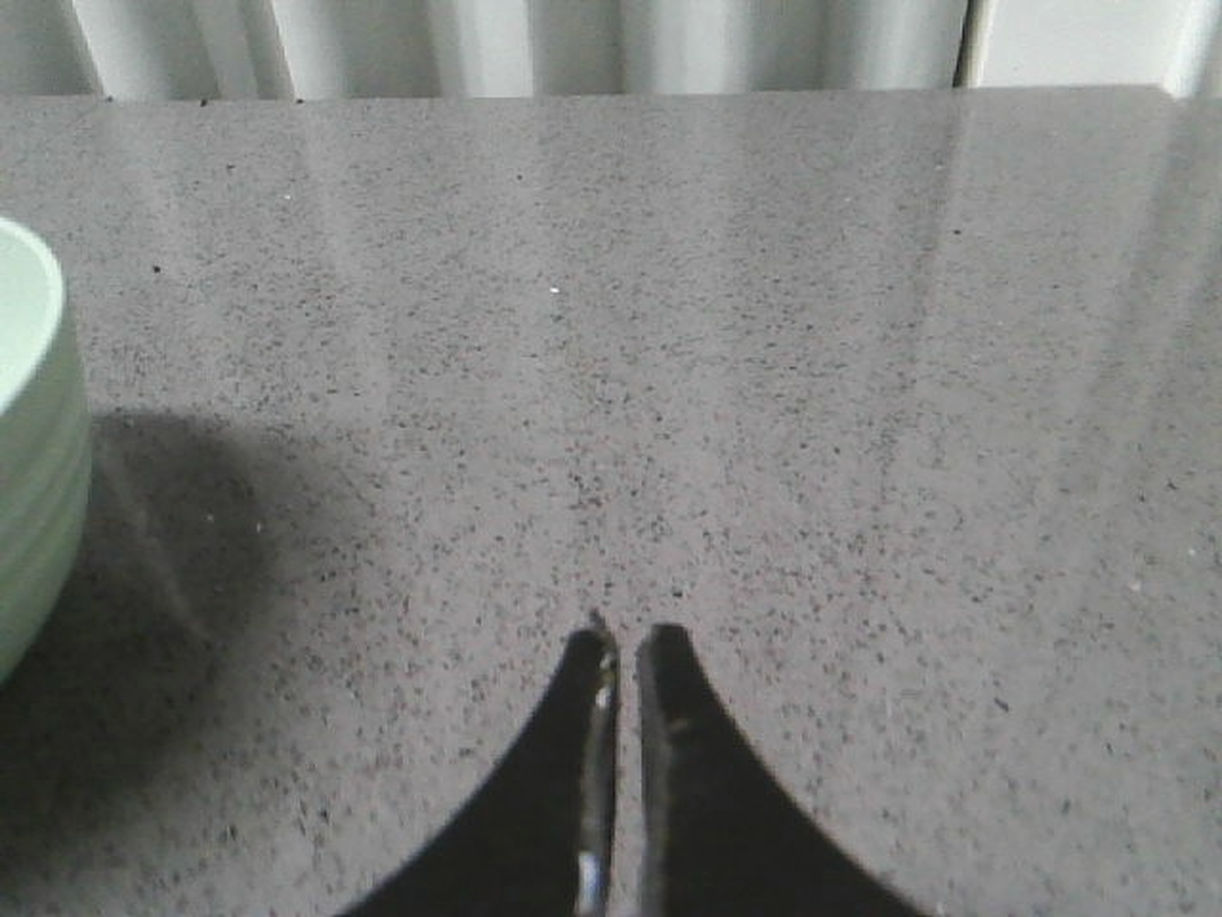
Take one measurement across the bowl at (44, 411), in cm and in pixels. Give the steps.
Actual size: about 9.5 cm
Edges: (45, 243), (45, 619)
Size in the image = 619 - 243 = 376 px
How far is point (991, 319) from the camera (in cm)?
38.0
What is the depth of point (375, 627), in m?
0.27
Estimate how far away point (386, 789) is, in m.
0.23
